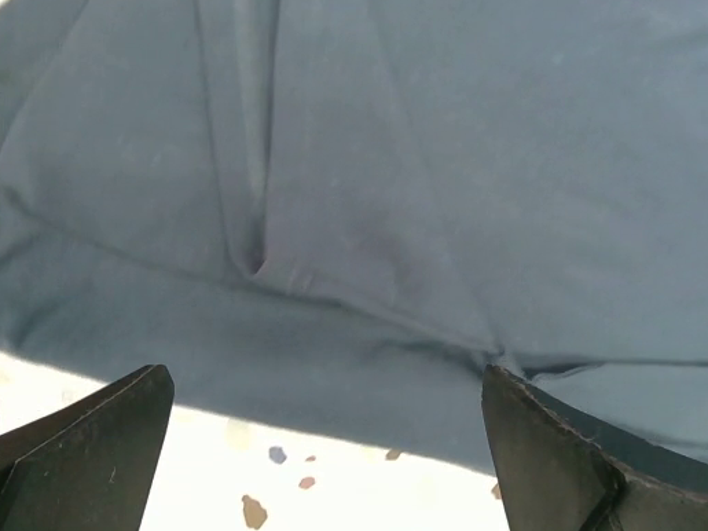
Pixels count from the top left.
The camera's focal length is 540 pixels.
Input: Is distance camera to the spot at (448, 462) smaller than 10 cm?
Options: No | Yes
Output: No
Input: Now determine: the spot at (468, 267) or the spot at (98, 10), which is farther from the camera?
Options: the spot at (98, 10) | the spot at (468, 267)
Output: the spot at (468, 267)
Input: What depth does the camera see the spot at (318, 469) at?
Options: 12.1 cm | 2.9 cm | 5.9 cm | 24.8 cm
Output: 24.8 cm
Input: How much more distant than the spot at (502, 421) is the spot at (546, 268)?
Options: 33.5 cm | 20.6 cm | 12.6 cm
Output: 12.6 cm
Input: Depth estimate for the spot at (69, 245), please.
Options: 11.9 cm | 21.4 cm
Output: 21.4 cm
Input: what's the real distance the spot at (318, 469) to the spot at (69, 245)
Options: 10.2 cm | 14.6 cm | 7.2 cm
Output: 14.6 cm
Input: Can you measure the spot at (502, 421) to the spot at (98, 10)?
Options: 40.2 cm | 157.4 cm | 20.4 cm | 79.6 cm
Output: 20.4 cm
